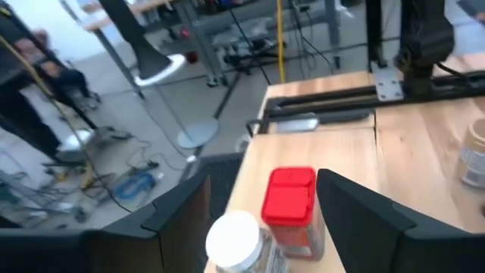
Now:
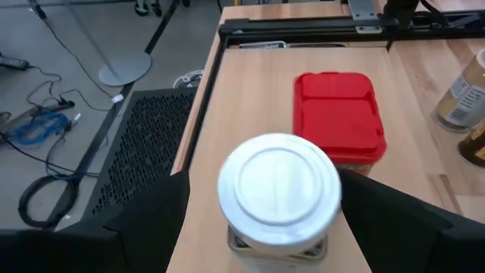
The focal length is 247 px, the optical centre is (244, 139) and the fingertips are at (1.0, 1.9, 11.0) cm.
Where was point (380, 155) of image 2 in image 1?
[309, 222]
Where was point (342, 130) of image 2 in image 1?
[287, 206]
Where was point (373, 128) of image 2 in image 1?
[305, 205]
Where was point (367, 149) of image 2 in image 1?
[299, 218]
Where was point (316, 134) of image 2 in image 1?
[273, 208]
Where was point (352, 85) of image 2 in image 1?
[301, 176]
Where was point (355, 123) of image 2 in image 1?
[296, 202]
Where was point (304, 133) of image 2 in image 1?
[266, 207]
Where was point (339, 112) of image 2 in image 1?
[289, 194]
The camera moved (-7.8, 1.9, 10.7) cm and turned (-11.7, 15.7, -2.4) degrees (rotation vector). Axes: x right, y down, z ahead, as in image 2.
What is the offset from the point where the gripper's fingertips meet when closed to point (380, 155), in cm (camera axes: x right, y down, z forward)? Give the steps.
Same point in image 1: (309, 222)
Lens distortion: small
Corrected for the turn = (309, 222) rotated by (11.7, -15.7, 2.4) degrees = (236, 168)
Parallax in x = 236 - 380 = -144 px
Pixels from centre = 236 - 244 = -8 px
Depth = (focal length * move right - pixels from centre * move ahead) / parallax = (247 * (-7.8) - (-8) * 10.7) / (-144) = (-1926.6 - (-85.6)) / (-144) = -1841 / (-144) = 12.8 cm
Right of the camera ~ 7.2 cm
Down from the camera ~ 0.8 cm
Offset = (right, down, depth) - fingertips = (7.2, 0.8, 12.8) - (1.0, 1.9, 11.0) = (6.2, -1.1, 1.8) cm
Between the fingers? no
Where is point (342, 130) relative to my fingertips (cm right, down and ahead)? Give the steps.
Same point in image 1: (287, 206)
Lens distortion: small
Corrected for the turn = (287, 206) rotated by (11.7, -15.7, 2.4) degrees = (217, 154)
Parallax in x = 217 - 342 = -125 px
Pixels from centre = 217 - 244 = -27 px
Depth = (focal length * move right - pixels from centre * move ahead) / parallax = (247 * (-7.8) - (-27) * 10.7) / (-125) = (-1926.6 - (-288.9)) / (-125) = -1637.7 / (-125) = 13.1 cm
Right of the camera = (x - centre x) * depth / focal length = (342 - 244) * 13.1 / 247 = 5.2 cm
Down from the camera = (y - centre y) * depth / focal length = (130 - 139) * 13.1 / 247 = -0.5 cm
Offset = (right, down, depth) - fingertips = (5.2, -0.5, 13.1) - (1.0, 1.9, 11.0) = (4.2, -2.4, 2.1) cm
Between the fingers? no
